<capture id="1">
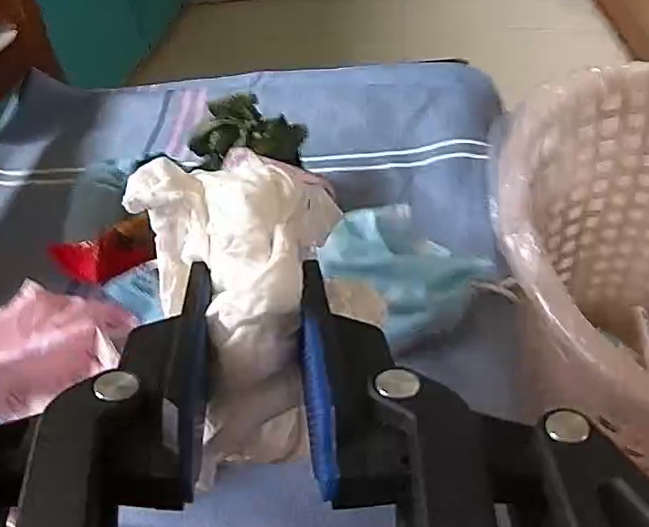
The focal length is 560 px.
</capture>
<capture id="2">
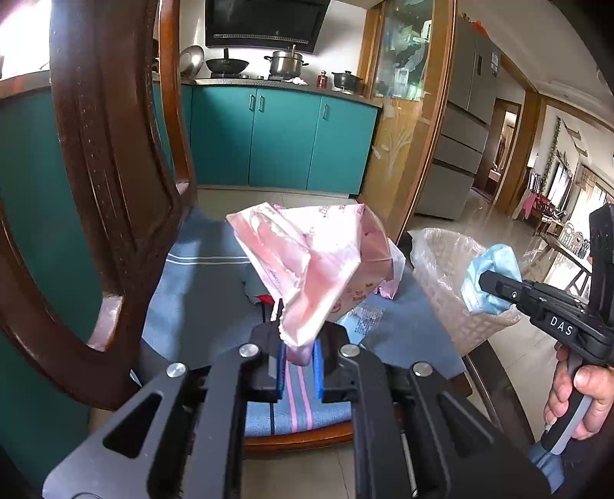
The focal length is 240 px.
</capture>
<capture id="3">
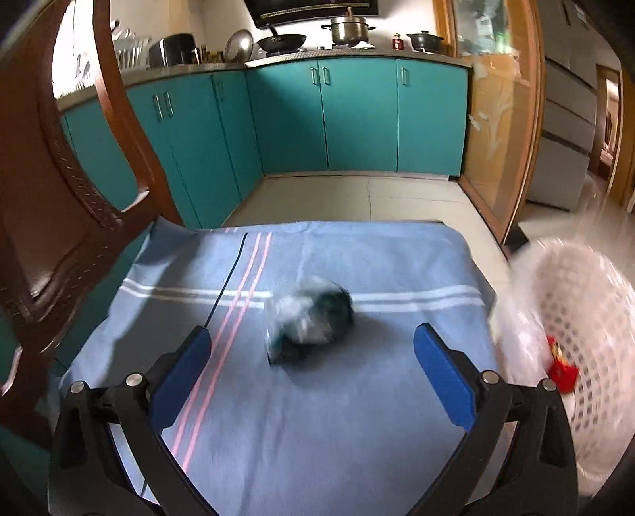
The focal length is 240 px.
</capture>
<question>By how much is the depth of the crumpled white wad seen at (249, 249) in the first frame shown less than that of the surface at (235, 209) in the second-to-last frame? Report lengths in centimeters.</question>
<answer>127.7</answer>
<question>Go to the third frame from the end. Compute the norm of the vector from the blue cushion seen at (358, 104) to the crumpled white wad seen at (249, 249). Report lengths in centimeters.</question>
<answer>32.8</answer>
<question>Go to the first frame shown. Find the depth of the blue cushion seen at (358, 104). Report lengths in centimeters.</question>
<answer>42.3</answer>
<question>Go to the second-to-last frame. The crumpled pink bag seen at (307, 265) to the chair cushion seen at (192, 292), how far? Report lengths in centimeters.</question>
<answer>26.4</answer>
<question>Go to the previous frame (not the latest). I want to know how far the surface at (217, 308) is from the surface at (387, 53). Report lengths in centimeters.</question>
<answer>196.7</answer>
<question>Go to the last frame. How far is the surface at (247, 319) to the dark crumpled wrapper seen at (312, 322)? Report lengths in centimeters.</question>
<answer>7.8</answer>
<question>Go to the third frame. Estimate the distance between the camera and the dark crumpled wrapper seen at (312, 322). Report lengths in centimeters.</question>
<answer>16.7</answer>
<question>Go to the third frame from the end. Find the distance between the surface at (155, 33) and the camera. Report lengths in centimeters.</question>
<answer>140.1</answer>
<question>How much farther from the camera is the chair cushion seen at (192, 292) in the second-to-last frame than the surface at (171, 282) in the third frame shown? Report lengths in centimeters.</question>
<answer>4.3</answer>
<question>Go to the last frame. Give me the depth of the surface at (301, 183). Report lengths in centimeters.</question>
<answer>139.7</answer>
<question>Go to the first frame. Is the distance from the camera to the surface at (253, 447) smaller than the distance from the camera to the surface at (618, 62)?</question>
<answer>Yes.</answer>
